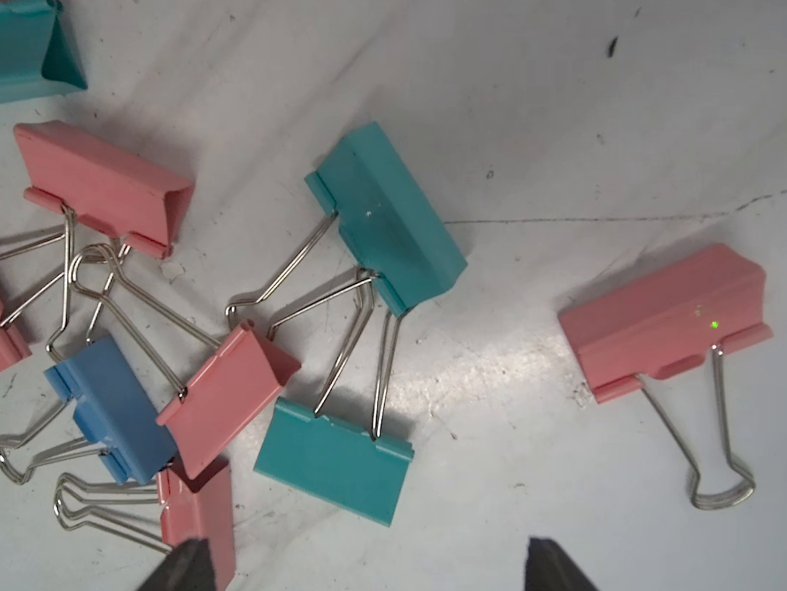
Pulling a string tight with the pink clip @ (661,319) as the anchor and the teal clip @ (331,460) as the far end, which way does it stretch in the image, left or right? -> left
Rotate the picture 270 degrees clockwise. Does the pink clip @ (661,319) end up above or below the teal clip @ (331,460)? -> above
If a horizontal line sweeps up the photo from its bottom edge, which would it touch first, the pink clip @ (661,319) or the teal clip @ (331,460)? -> the teal clip
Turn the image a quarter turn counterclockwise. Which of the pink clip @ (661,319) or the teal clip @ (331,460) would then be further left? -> the pink clip
